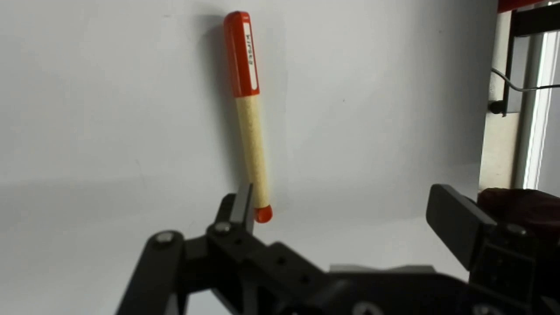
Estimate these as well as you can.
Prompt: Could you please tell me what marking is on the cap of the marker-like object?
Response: A white label with dark lettering

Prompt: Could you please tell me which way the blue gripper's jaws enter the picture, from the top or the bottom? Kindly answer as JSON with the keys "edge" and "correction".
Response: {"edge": "bottom", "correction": "The gripper is black, not blue."}

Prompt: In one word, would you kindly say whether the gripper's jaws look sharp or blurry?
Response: Blurry

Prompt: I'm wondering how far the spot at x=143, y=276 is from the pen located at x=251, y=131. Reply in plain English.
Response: Roughly 0.123 m in a straight line.

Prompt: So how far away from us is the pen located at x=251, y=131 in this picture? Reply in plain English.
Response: Looks like 0.199 m.

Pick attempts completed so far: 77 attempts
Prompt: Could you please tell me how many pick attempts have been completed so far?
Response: 77 attempts

